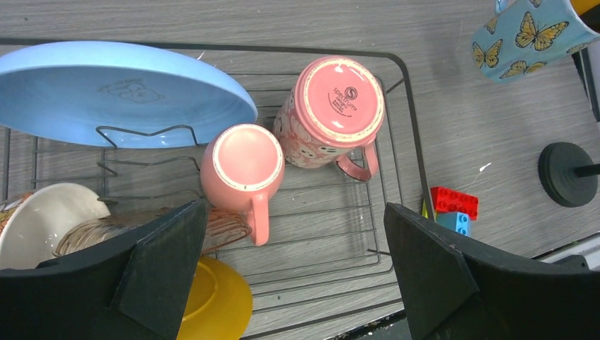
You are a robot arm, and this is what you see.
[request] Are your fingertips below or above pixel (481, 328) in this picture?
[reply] Above
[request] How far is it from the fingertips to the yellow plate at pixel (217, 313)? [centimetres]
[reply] Around 14.4 cm
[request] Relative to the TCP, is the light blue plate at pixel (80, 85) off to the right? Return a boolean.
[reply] False
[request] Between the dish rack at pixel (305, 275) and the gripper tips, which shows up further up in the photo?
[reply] The gripper tips
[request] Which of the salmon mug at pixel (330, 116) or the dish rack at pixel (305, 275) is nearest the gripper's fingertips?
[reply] The salmon mug
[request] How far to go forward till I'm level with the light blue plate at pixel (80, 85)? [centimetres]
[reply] Around 12.1 cm
